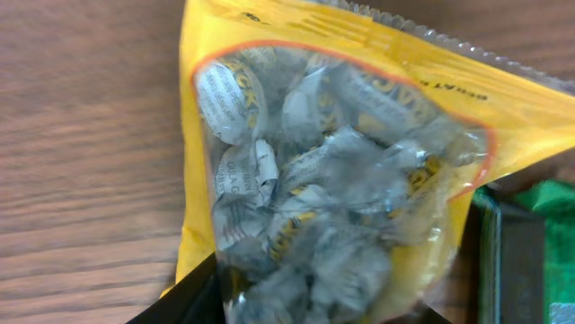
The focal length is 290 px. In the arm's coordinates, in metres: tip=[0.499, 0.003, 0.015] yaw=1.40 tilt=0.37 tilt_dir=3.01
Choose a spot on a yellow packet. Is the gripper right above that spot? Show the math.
Yellow packet: pixel (258, 44)
Going straight down, the gripper lands at: (287, 243)
Gap right in the picture ~ -0.009 m
Gap up in the picture ~ 0.071 m
Picture right, in the arm's axes = (cos(yaw), sin(yaw)) = (cos(1.40), sin(1.40)) = (0.170, 0.985)
Picture up, in the arm's axes = (-sin(yaw), cos(yaw)) = (-0.985, 0.170)
Move = gap right * picture right + gap up * picture up = -0.009 * (0.170, 0.985) + 0.071 * (-0.985, 0.170) = (-0.071, 0.003) m
Target = tip + move = (0.499, 0.003) + (-0.071, 0.003) = (0.428, 0.006) m
Length of the move = sqrt((-0.071)**2 + 0.003**2) = 0.071 m
Lined up (within 0.02 m)? 0.071 >= 0.02, so no
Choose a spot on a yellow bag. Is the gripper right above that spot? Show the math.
Yellow bag: pixel (519, 112)
Going straight down, the gripper lands at: (287, 243)
Gap right in the picture ~ 0.081 m
Gap up in the picture ~ 0.052 m
Picture right, in the arm's axes = (cos(yaw), sin(yaw)) = (cos(1.40), sin(1.40)) = (0.170, 0.985)
Picture up, in the arm's axes = (-sin(yaw), cos(yaw)) = (-0.985, 0.170)
Move = gap right * picture right + gap up * picture up = 0.081 * (0.170, 0.985) + 0.052 * (-0.985, 0.170) = (-0.037, 0.089) m
Target = tip + move = (0.499, 0.003) + (-0.037, 0.089) = (0.462, 0.092) m
Length of the move = sqrt((-0.037)**2 + 0.089**2) = 0.096 m
Lined up (within 0.02 m)? 0.096 >= 0.02, so no
